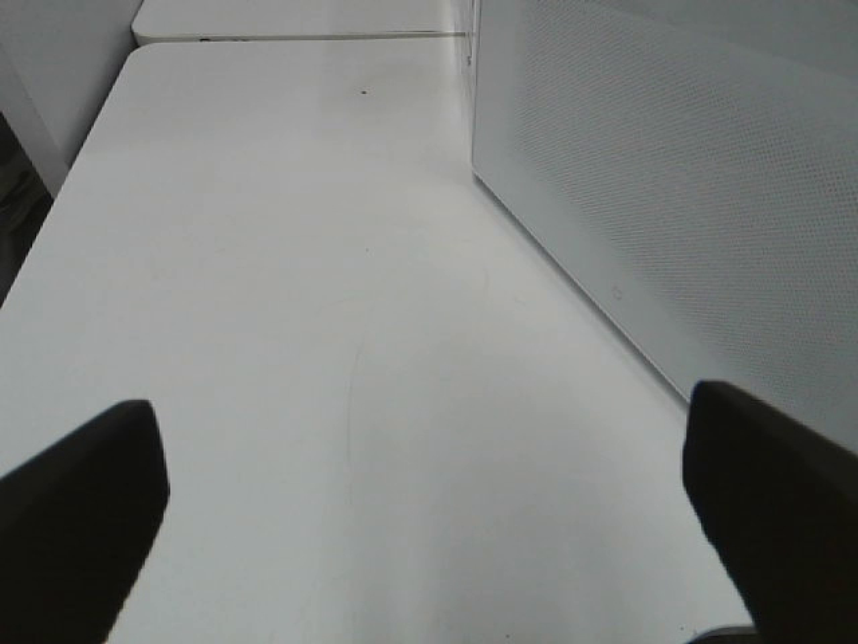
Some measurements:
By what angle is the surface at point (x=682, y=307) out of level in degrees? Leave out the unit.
86

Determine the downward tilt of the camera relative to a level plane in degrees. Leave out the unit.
52

